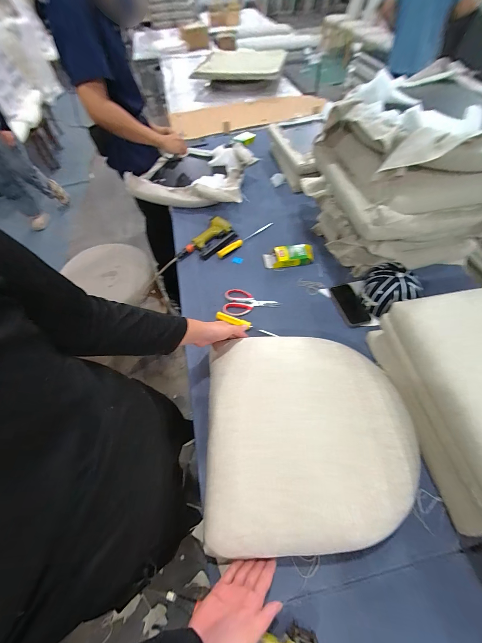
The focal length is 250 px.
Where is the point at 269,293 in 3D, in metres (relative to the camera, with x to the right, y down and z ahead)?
(0.097, -0.096, 0.867)

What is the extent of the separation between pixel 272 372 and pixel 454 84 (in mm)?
980

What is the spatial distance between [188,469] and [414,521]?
3.262 ft

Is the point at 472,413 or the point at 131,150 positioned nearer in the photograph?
the point at 472,413

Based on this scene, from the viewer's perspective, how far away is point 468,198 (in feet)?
2.073

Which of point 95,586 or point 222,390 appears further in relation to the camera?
point 222,390

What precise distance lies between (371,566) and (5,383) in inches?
26.76

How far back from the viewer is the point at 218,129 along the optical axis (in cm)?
170.8

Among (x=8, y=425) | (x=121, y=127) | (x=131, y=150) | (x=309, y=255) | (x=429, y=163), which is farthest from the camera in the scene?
(x=131, y=150)

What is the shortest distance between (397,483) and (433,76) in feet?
3.526

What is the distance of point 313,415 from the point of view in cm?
57.0

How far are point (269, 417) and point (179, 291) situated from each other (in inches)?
21.81

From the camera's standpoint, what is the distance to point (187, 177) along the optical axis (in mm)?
1267

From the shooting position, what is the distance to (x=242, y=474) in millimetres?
519

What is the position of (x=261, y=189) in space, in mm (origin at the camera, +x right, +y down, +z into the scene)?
(99, -634, 1222)

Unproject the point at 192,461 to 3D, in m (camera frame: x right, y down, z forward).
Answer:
(-0.242, 0.703, 1.284)

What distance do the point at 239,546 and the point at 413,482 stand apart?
356 mm

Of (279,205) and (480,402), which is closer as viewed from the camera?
(480,402)

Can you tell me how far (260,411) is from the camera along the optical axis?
1.925ft

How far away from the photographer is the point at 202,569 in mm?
1044

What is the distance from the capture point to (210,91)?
2.187 metres

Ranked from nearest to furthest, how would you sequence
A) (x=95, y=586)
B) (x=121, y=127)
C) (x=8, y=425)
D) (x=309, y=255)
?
(x=8, y=425), (x=95, y=586), (x=309, y=255), (x=121, y=127)

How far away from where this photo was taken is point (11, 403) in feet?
0.700
